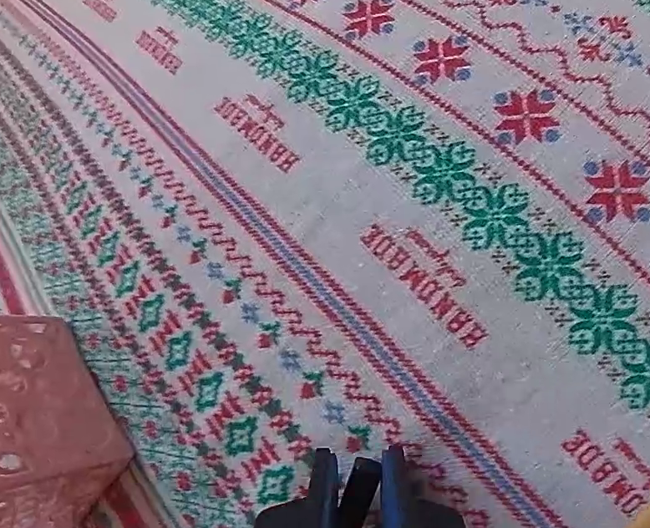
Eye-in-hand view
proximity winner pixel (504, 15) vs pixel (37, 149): Pixel (504, 15).
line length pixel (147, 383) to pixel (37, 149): 14 cm.
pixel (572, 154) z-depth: 11 cm.
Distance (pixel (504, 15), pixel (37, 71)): 23 cm.
